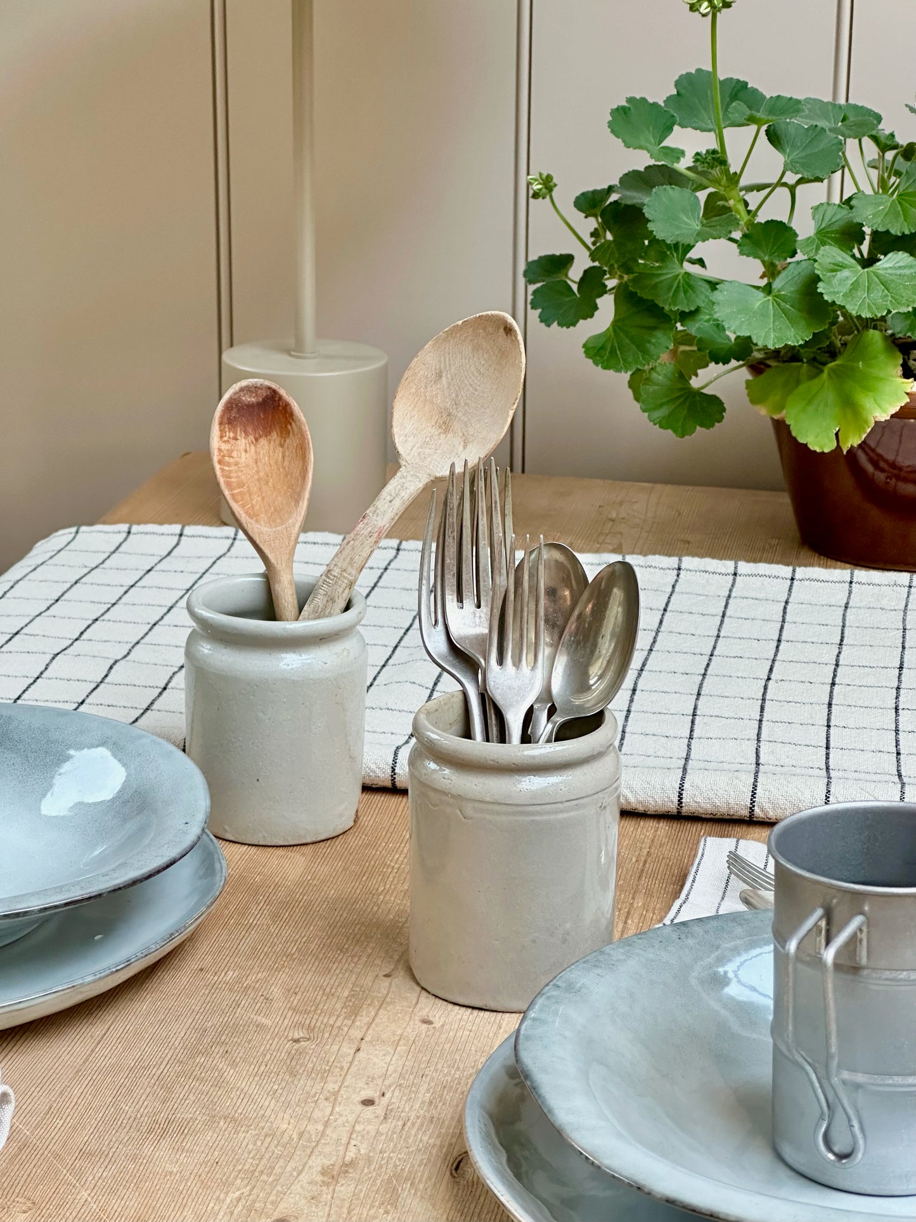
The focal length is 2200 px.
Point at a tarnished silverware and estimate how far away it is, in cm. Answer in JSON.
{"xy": [437, 624], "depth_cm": 88.7}
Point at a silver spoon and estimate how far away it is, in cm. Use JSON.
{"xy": [554, 614], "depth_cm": 90.4}
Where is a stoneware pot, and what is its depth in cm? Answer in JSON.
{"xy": [508, 855], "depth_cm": 82.2}
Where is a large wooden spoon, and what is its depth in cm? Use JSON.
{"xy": [433, 433], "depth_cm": 104.0}
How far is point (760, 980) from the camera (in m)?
0.784
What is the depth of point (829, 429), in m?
1.304
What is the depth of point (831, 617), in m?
1.269
